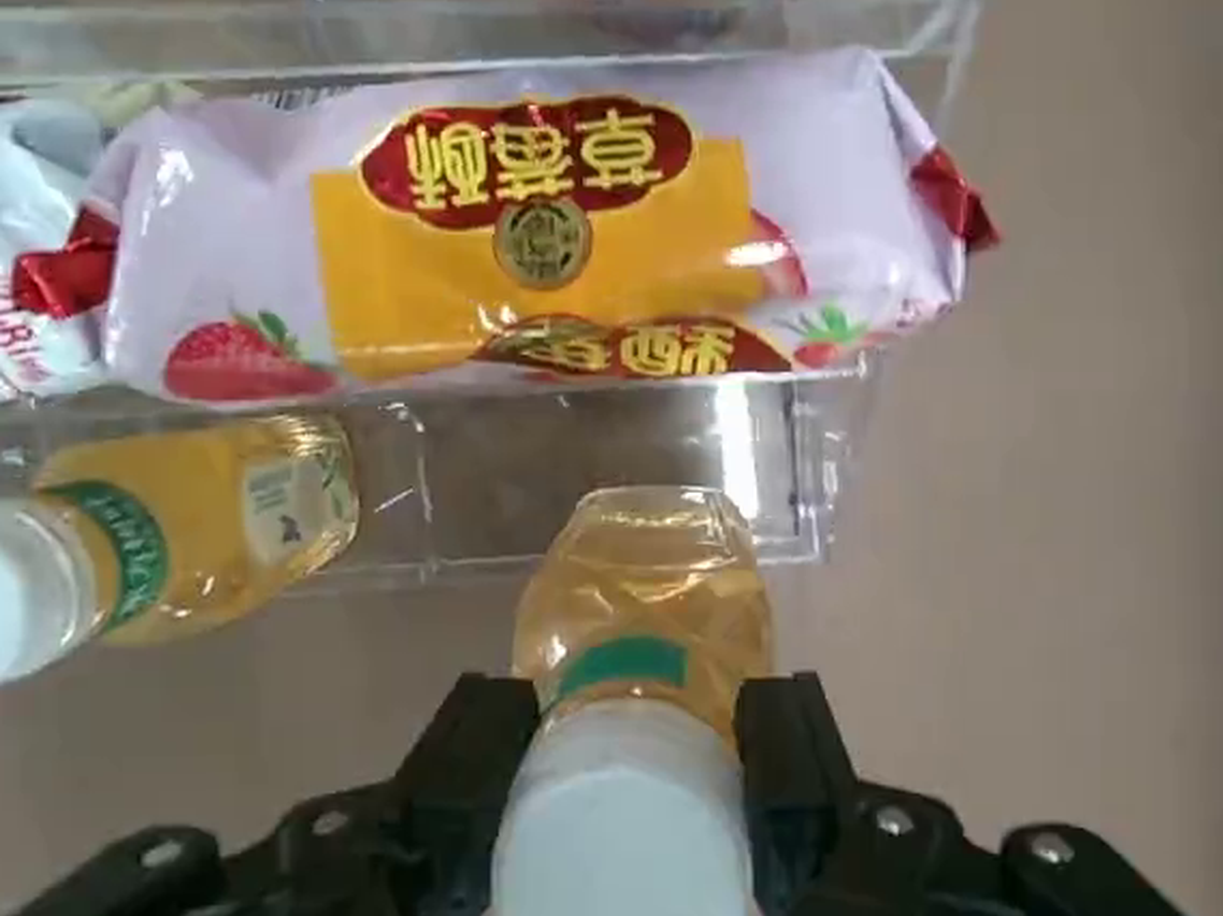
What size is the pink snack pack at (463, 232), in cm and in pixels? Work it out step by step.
Physical span ≈ 16.3 cm
Opposite edges: (115, 253), (978, 201)
Span in pixels = √((978 − 115)² + (253 − 201)²) = 865 px
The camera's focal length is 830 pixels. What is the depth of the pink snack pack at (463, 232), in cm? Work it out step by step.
Depth = focal length × physical span ÷ span in pixels = 830 × 16.3 ÷ 865 = 15.6 cm
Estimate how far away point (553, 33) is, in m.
0.164
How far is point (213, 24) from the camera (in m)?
0.156
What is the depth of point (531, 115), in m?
0.158
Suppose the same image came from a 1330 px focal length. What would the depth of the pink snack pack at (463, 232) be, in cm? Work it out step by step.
Depth = focal length × physical span ÷ span in pixels = 1330 × 16.3 ÷ 865 = 25.1 cm
